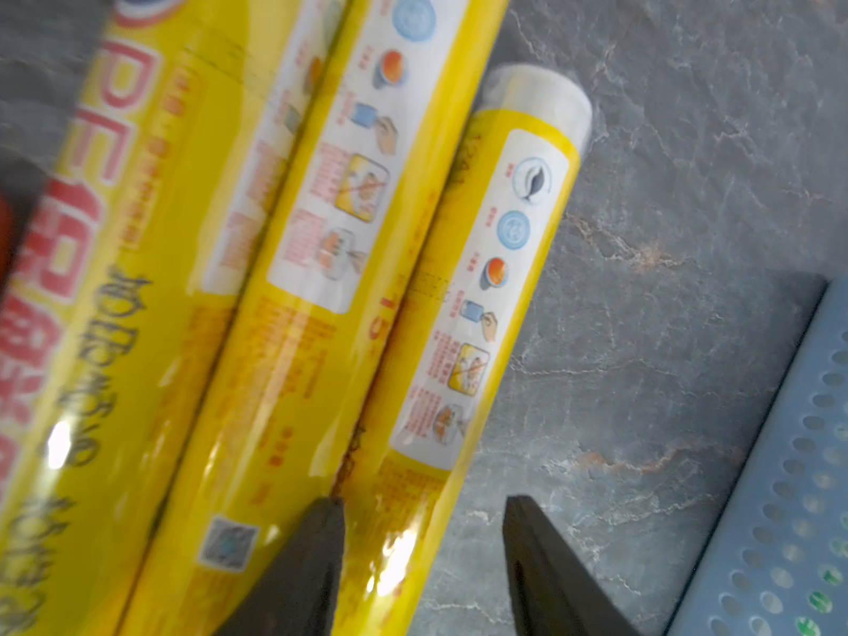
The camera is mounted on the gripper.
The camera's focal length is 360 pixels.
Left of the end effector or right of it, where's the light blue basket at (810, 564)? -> right
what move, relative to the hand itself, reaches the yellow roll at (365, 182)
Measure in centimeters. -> 1.2 left, 7.6 up, 2.4 forward
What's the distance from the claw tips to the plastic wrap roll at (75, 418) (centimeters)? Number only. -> 7.7
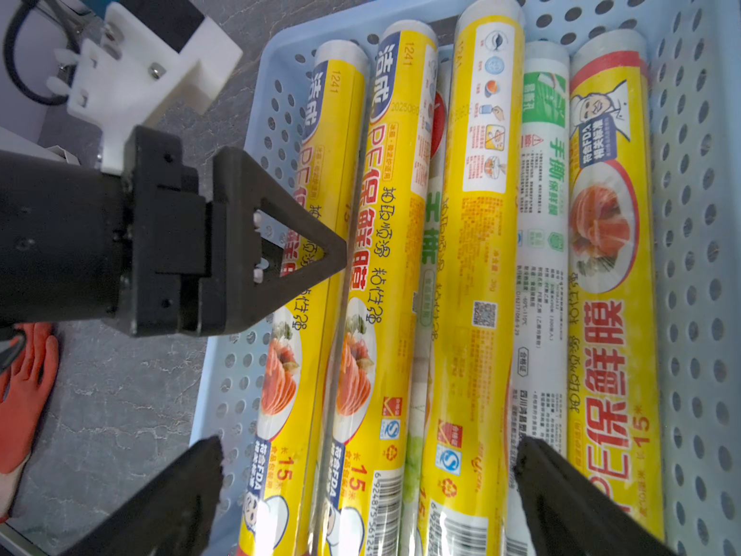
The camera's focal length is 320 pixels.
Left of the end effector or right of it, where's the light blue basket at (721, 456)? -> right
